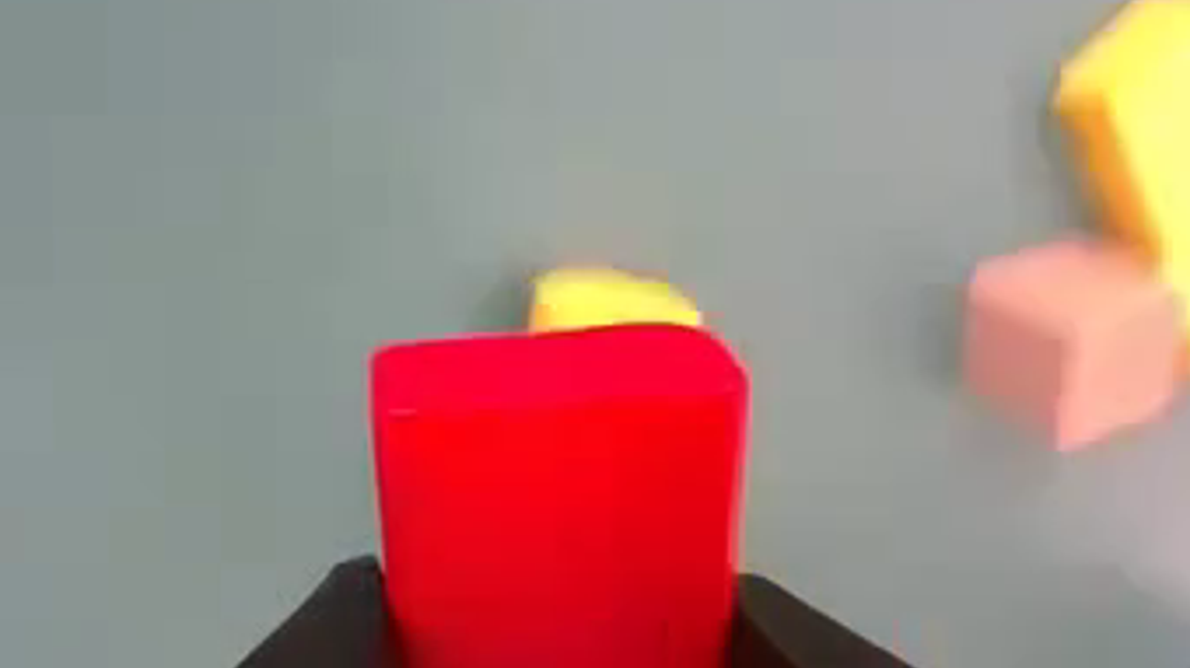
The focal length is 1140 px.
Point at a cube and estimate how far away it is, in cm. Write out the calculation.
Position in the image: (1069, 309)
Edge pixels: (1051, 247), (1094, 439)
Size in the image = sqrt((1094 - 1051)**2 + (439 - 247)**2) = 197 px
Real size ~ 4.3 cm
Distance from the camera = focal length * real size / size in the image = 1140 * 4.3 / 197 = 24.9 cm
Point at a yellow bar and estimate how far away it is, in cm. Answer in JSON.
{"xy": [1156, 92], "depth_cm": 22.5}
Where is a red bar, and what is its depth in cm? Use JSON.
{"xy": [558, 438], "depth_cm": 9.3}
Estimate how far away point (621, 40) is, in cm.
19.4
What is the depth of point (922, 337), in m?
0.254
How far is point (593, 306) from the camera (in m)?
0.199
